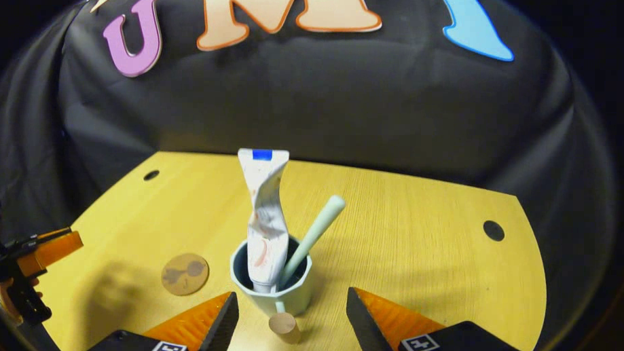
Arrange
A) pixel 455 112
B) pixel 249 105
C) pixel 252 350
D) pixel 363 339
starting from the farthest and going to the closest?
1. pixel 249 105
2. pixel 455 112
3. pixel 252 350
4. pixel 363 339

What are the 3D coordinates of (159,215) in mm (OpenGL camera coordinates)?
(-321, -87, -372)

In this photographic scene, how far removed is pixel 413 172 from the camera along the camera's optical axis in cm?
47.6

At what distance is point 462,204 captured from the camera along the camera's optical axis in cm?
35.8

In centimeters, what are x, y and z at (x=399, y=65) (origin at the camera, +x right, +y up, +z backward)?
(17.1, 24.4, -34.6)

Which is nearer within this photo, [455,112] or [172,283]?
[172,283]

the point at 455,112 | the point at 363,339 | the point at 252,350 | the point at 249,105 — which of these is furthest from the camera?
the point at 249,105

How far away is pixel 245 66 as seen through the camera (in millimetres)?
400

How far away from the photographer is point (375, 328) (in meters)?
0.08

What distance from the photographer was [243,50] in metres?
0.38

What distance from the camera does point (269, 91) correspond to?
0.43 m

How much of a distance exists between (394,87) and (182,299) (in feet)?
1.79

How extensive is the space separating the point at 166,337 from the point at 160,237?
343mm

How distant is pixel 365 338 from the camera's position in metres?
0.08

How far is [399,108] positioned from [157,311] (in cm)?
58.3

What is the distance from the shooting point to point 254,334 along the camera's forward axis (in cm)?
18.5

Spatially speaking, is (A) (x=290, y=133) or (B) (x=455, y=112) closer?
(B) (x=455, y=112)

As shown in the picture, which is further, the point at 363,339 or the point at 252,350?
the point at 252,350

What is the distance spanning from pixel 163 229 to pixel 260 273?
0.29 metres

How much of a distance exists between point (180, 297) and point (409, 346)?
1.001 ft

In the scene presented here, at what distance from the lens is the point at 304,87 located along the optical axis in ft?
1.36

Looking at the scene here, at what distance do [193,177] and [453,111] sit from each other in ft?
2.05

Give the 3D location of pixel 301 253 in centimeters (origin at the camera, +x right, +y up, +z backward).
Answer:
(-0.8, -7.7, -17.9)
